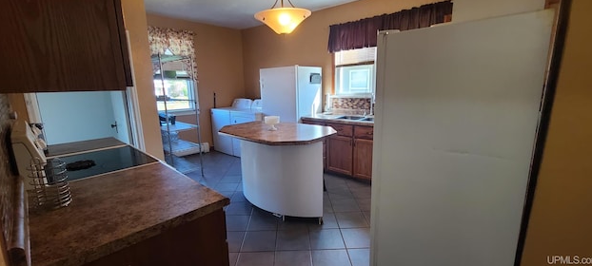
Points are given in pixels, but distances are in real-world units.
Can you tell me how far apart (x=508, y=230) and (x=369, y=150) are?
2218 millimetres

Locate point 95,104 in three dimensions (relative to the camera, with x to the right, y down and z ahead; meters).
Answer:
(-2.68, -0.38, 3.43)

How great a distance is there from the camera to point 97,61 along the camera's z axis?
676mm

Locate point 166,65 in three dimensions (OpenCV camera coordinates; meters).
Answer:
(-2.27, -1.19, 4.47)

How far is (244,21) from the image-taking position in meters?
4.62

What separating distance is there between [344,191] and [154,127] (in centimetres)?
228

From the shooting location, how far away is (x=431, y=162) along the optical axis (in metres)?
1.14

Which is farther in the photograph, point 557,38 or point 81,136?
point 81,136

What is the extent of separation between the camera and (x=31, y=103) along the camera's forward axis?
2202 mm

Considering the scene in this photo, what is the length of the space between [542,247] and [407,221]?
498mm

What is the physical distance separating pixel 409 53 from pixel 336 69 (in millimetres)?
2957

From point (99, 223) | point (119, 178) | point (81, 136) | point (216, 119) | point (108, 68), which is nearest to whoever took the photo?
point (108, 68)

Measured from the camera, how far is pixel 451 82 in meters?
1.03

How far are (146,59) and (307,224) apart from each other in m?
2.30

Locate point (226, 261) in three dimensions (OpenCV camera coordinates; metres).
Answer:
(-0.32, 0.58, 1.15)

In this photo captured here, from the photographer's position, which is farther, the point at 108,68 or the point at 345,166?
the point at 345,166

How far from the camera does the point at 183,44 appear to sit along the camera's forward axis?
445 cm

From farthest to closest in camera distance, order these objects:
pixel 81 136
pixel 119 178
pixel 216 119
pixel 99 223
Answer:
pixel 216 119, pixel 81 136, pixel 119 178, pixel 99 223

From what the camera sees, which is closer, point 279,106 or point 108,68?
point 108,68

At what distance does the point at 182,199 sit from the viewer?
1078mm

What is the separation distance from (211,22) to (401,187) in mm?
4608

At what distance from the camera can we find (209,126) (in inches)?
203

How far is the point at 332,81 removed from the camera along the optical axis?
13.3 feet
